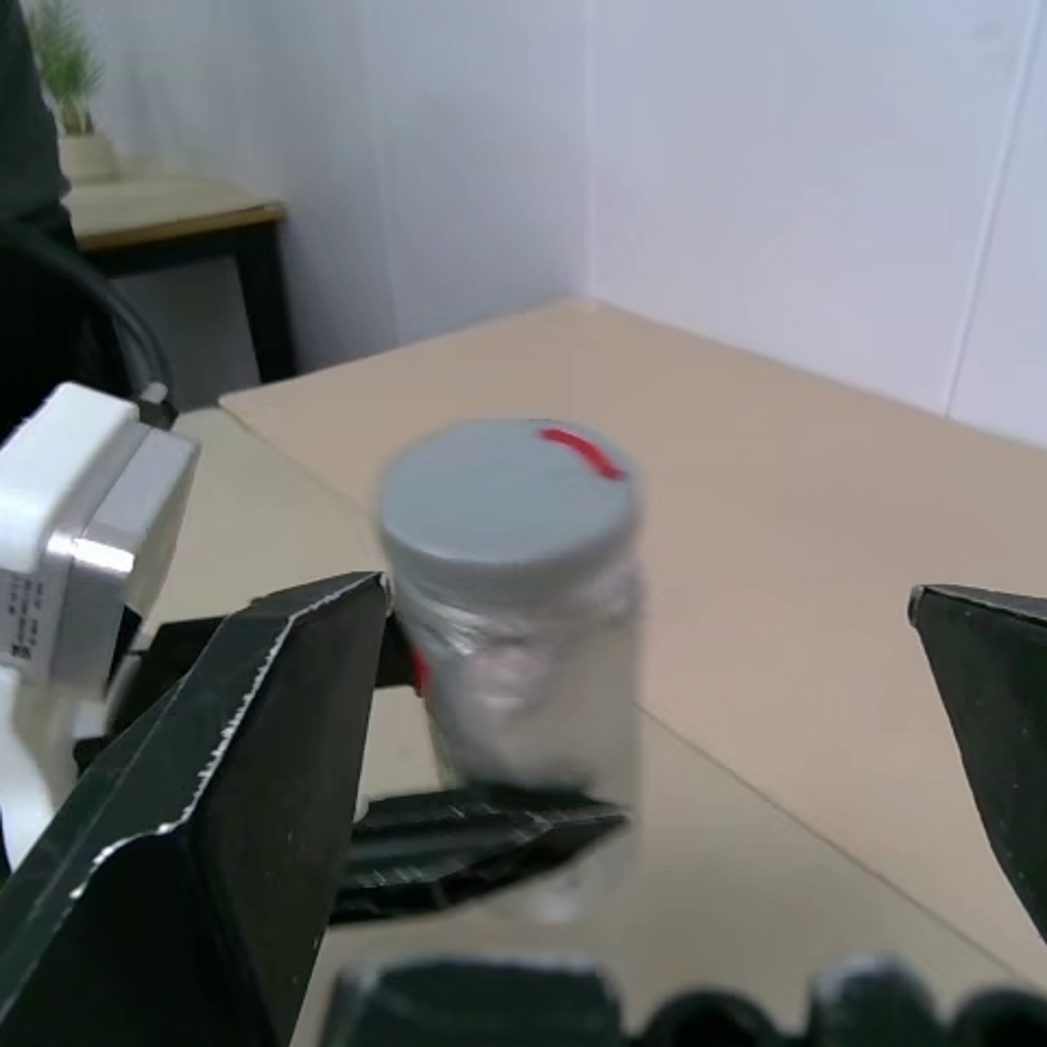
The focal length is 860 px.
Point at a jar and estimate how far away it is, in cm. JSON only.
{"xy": [520, 642], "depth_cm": 14.7}
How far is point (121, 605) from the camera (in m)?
0.141
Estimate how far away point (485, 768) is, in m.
0.160
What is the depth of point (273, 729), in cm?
6.8
